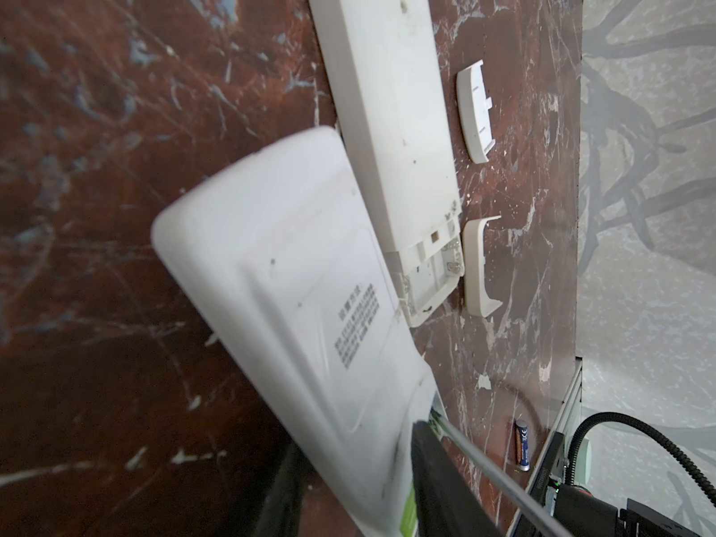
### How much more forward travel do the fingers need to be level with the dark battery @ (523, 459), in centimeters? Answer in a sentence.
Measured along the approach axis, the fingertips are short of the dark battery @ (523, 459) by 10.6 centimeters.

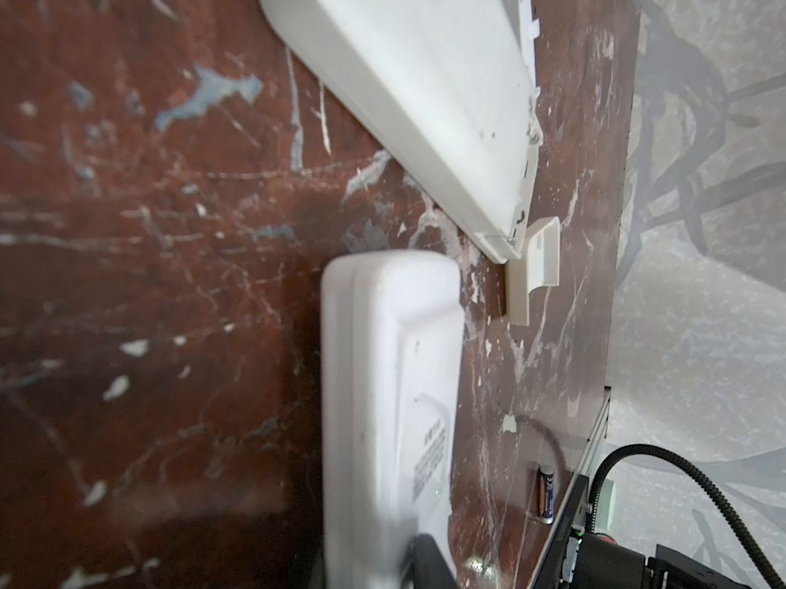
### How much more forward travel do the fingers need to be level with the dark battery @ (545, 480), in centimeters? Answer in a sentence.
Measured along the approach axis, the fingertips are short of the dark battery @ (545, 480) by 14.4 centimeters.

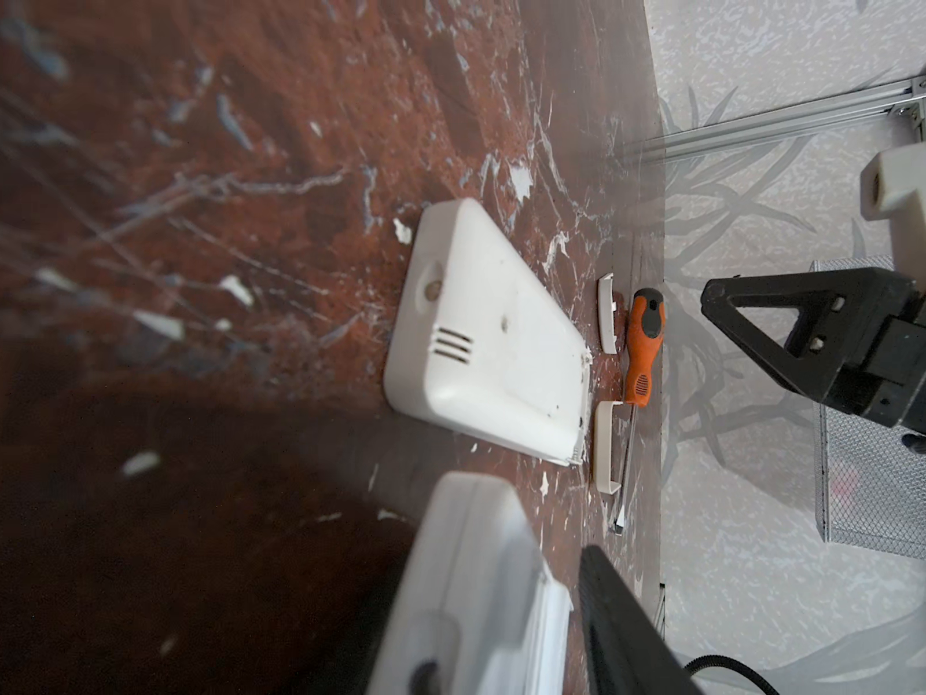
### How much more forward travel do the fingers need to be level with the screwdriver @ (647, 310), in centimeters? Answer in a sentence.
Measured along the approach axis, the fingertips are short of the screwdriver @ (647, 310) by 26.2 centimeters.

